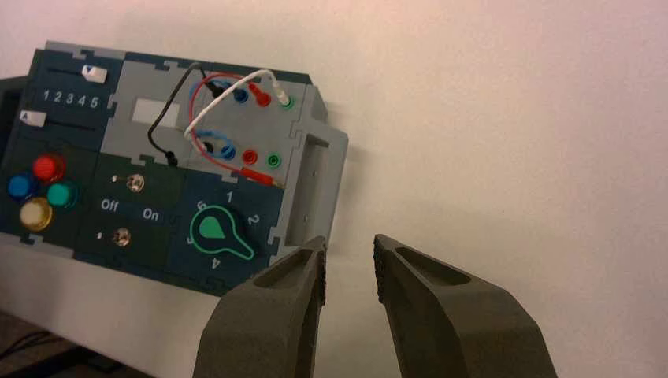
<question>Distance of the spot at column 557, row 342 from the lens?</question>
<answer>0.335 m.</answer>
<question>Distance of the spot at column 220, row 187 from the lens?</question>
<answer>0.312 m.</answer>
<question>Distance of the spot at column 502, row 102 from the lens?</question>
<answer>0.369 m.</answer>
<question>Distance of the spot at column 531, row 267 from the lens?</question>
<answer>0.346 m.</answer>
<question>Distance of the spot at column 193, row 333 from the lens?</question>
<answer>0.387 m.</answer>
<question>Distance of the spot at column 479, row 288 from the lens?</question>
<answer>0.085 m.</answer>
